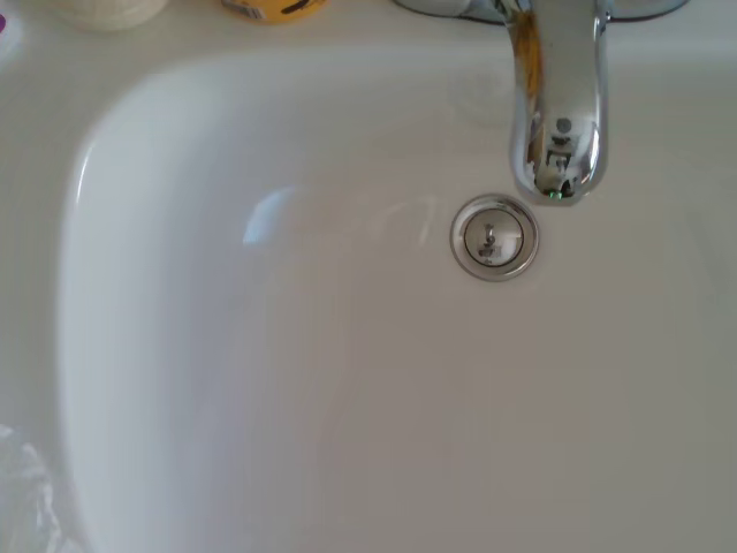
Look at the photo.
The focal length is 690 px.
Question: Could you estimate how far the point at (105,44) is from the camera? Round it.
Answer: 34 centimeters

